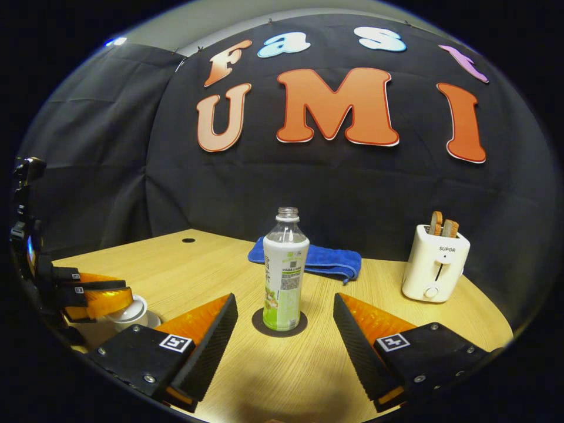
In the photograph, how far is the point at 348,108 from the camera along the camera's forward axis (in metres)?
0.41

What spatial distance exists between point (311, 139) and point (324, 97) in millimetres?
150

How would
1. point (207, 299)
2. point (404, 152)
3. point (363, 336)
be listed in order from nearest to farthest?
point (363, 336)
point (207, 299)
point (404, 152)

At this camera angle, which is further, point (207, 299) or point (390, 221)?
point (390, 221)

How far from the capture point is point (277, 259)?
205 mm

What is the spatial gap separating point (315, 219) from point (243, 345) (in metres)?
0.41

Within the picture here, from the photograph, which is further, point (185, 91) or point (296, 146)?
point (185, 91)

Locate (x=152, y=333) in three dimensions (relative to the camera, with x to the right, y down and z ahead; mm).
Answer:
(-69, 73, 60)

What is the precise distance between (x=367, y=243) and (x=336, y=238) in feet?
0.31

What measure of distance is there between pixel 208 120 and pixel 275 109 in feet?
0.97

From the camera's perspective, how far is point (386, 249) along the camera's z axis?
1.563 ft

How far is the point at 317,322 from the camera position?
0.846 ft

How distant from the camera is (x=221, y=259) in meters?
0.50

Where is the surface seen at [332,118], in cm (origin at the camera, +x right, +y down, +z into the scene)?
(13.4, -27.9, 43.2)

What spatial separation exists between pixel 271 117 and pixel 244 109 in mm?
121

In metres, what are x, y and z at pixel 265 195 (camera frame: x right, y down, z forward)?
(-0.050, -0.055, 0.579)

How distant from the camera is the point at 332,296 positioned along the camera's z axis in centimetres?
33.7

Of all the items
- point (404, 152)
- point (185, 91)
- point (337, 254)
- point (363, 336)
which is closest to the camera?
point (363, 336)

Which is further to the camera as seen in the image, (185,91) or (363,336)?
(185,91)

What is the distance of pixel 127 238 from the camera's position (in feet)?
2.25

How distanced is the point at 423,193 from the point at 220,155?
64.8 cm

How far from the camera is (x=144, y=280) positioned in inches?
12.94

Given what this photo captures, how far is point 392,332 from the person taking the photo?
2.81 inches
